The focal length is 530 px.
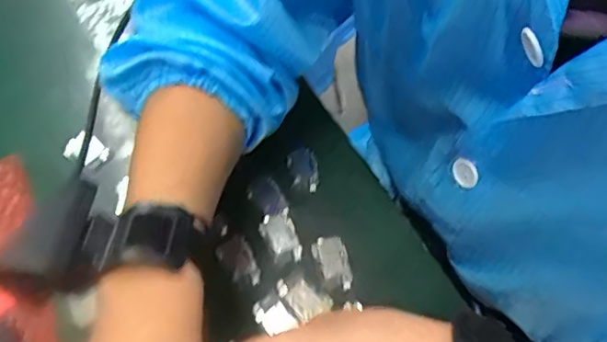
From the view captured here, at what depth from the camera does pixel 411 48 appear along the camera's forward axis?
354 mm

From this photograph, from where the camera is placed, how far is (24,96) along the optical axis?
2.865 ft

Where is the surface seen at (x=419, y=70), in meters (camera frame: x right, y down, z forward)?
(0.078, -0.067, 0.353)

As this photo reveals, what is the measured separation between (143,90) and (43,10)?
52.8 cm

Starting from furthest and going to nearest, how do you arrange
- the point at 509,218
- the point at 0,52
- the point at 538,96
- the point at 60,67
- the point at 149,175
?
the point at 60,67, the point at 0,52, the point at 509,218, the point at 149,175, the point at 538,96

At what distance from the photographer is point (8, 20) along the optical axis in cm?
69.9

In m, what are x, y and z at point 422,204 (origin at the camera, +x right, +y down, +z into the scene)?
(0.090, 0.025, 0.398)

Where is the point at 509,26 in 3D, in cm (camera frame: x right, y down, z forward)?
(10.4, -7.3, 26.5)

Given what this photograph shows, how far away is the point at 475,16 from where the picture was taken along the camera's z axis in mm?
275

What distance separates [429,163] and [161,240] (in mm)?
204

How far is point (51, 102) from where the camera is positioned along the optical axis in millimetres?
934

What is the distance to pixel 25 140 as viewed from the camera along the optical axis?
992 millimetres

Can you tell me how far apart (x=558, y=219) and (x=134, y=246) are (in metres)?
0.23

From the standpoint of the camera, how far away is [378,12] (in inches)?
14.04

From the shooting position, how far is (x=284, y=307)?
0.34 metres

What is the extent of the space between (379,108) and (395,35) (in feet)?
0.29

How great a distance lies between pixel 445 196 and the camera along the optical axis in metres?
0.37

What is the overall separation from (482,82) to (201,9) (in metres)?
0.18

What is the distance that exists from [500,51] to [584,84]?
0.198 ft

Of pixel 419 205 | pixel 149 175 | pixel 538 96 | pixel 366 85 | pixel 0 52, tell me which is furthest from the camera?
pixel 0 52

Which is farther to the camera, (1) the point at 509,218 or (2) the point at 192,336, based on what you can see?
(1) the point at 509,218

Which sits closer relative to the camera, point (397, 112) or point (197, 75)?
point (197, 75)

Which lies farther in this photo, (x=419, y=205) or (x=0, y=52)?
(x=0, y=52)
